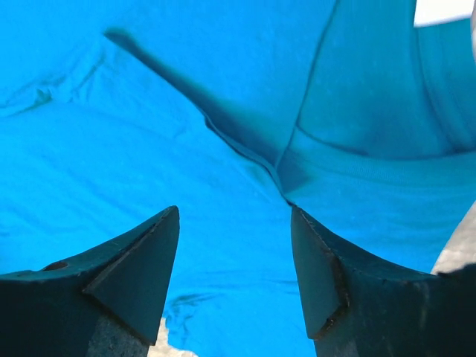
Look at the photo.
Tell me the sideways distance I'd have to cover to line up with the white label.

It's 96 mm right.

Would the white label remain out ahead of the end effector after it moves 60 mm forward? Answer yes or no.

yes

